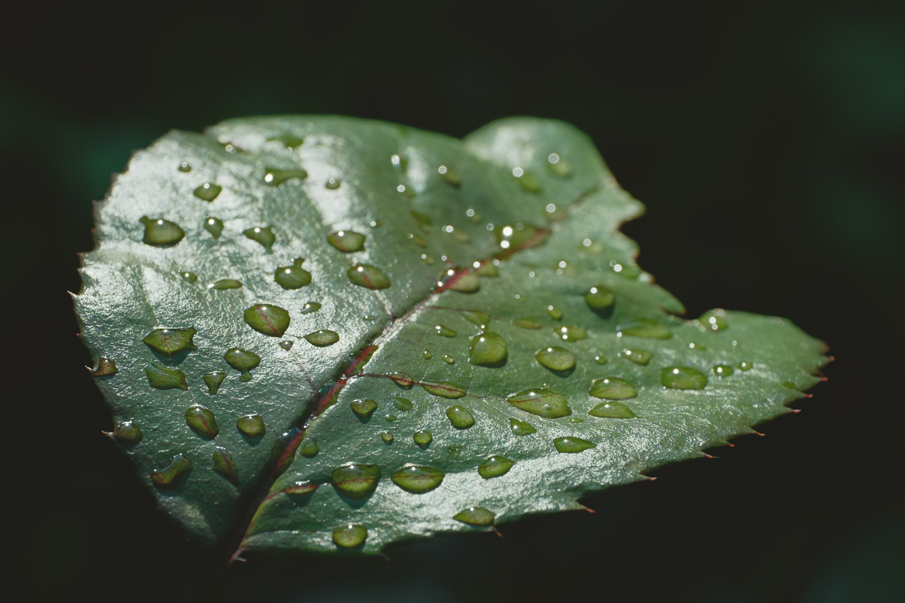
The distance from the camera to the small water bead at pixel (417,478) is 5.0 cm.
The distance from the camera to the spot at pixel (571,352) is 5.8 cm.
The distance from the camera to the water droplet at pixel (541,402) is 5.4 cm.
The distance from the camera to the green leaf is 5.6 cm.
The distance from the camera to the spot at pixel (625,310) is 6.4 cm.
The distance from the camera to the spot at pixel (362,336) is 5.4 cm.
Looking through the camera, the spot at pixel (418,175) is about 6.8 cm away.
